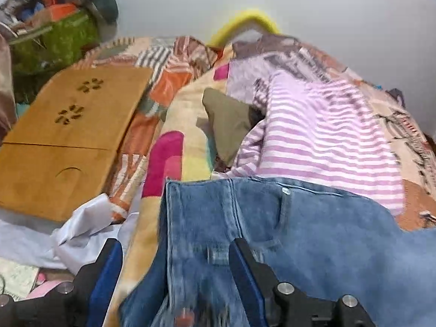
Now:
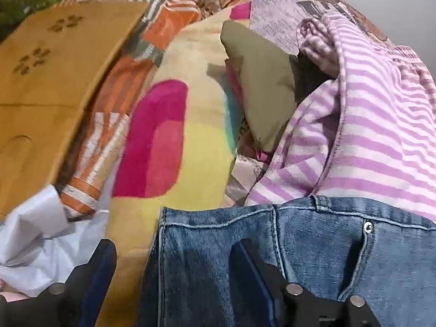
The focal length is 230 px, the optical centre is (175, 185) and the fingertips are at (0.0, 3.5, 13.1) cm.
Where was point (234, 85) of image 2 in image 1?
[211, 131]
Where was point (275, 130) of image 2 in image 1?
[233, 154]
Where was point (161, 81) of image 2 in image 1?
[166, 132]
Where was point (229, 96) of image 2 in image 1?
[209, 139]
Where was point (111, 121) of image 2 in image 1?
[134, 160]
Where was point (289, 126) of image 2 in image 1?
[239, 150]
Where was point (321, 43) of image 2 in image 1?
[262, 96]
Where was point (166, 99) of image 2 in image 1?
[170, 143]
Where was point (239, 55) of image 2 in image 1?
[213, 112]
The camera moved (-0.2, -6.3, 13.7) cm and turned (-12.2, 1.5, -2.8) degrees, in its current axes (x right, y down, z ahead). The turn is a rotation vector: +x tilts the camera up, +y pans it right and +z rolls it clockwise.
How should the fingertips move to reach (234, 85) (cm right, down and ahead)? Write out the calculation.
In image 1: (211, 131)
Lens distortion: too large to triangulate
Depth ≈ 24.0 cm
Right of the camera ≈ 6.8 cm
Down from the camera ≈ -11.4 cm
From the fingertips = (right, down, depth) - fingertips = (6.8, -11.4, 24.0) - (0.0, 3.5, 13.1) = (6.8, -14.9, 10.9) cm
Between the fingers? no
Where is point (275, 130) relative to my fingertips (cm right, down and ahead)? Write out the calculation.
In image 1: (233, 154)
Lens distortion: too large to triangulate
Depth ≈ 17.2 cm
Right of the camera ≈ 8.3 cm
Down from the camera ≈ -4.5 cm
From the fingertips = (right, down, depth) - fingertips = (8.3, -4.5, 17.2) - (0.0, 3.5, 13.1) = (8.3, -8.0, 4.1) cm
Between the fingers? no
